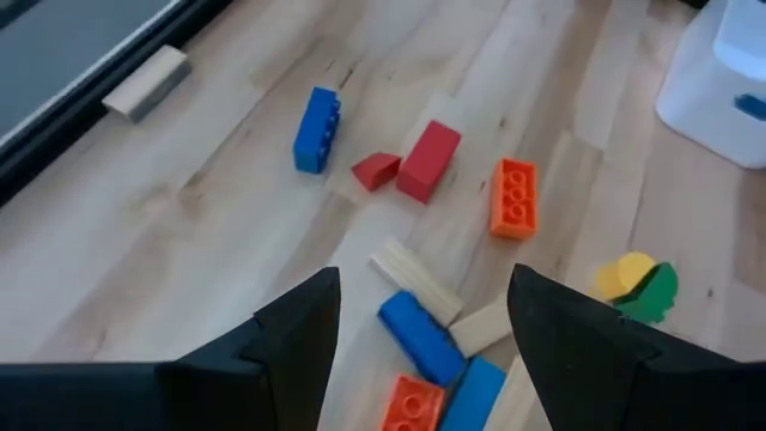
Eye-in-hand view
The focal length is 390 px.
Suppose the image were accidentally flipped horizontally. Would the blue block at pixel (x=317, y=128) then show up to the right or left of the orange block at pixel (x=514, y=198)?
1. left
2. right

2. right

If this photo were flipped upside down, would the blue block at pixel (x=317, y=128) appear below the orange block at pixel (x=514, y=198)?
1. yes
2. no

1. yes

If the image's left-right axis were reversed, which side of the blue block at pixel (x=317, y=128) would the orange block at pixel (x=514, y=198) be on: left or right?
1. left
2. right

1. left

